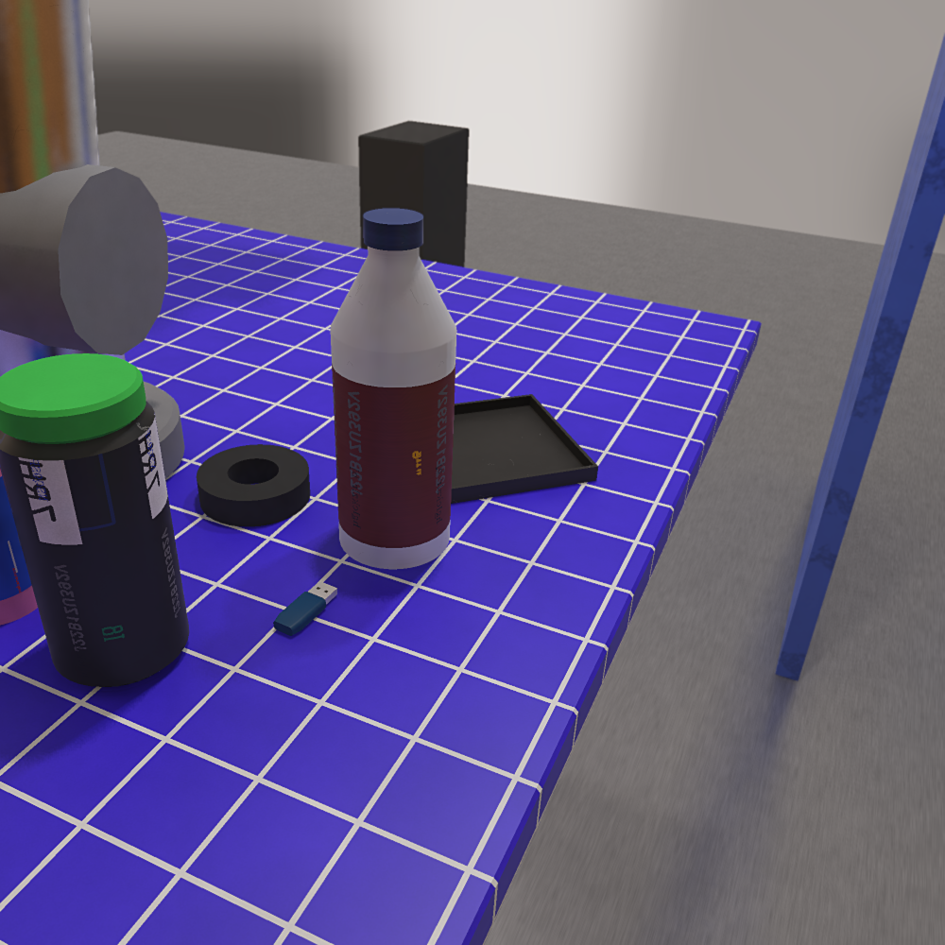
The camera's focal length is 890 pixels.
- Tell me the distance from the viewpoint to the plug located at (304,609). In millimeters, please.
- 468 millimeters
- How far is the jar located at (93,516) from where the picture was taken in millimeters?
- 370 millimeters
- The point at (395,345) is how far from the camera in millimeters?
- 443 millimeters
- How long would a straight line from the plug located at (304,609) to the jar located at (93,516) be in millimeters?
- 132 millimeters
- Which object lies further away from the lens, the point at (928,842) or the bottle located at (393,401)?
- the point at (928,842)
- How far off is the point at (386,204) from whoever took this picture in millimeters?
- 2387 millimeters
- What distance separates the point at (188,560) from the camera in millimeters?
- 511 millimeters
